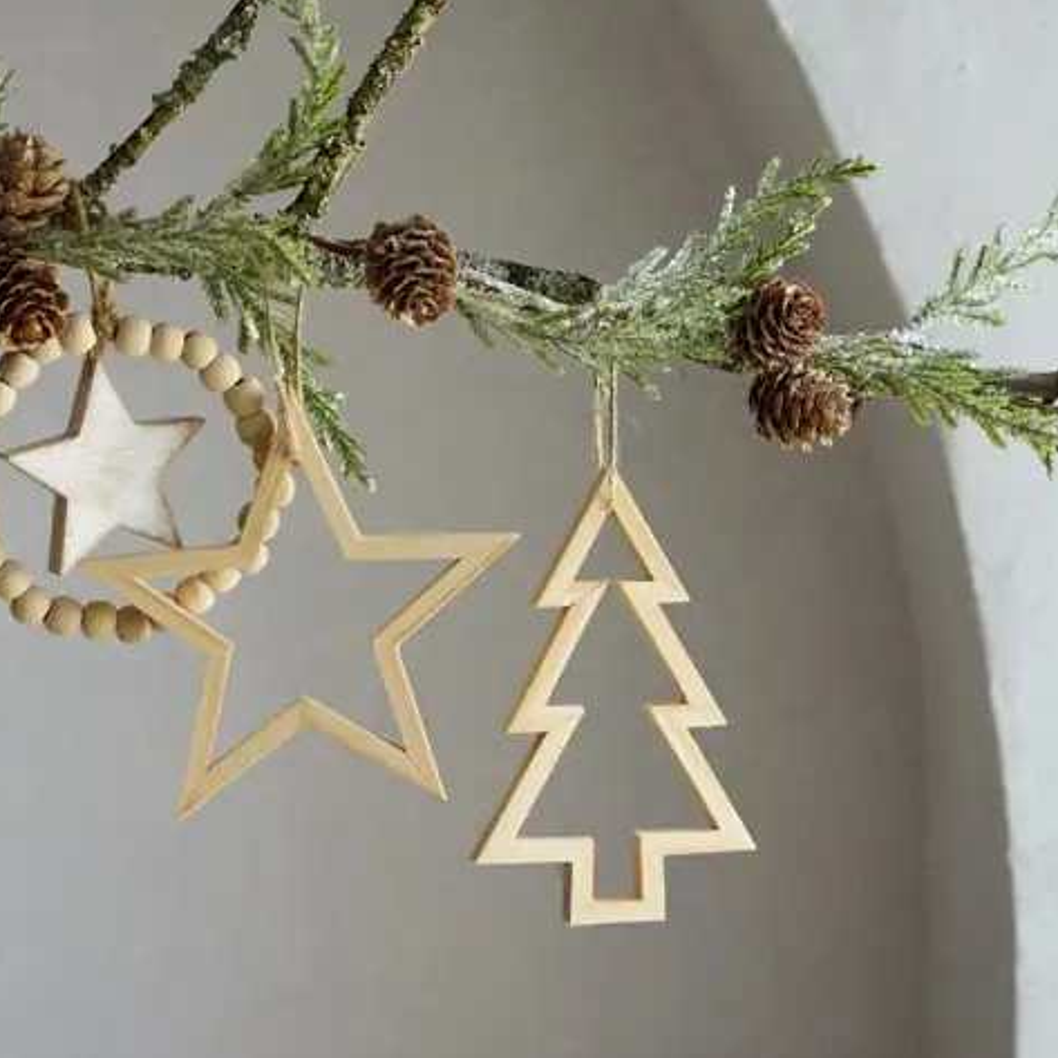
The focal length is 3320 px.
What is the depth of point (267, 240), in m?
0.814
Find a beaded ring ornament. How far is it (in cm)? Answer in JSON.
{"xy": [3, 403], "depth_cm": 86.3}
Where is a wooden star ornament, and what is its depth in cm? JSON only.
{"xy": [383, 643], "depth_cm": 89.8}
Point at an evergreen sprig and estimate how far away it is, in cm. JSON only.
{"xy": [669, 285], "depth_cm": 86.7}
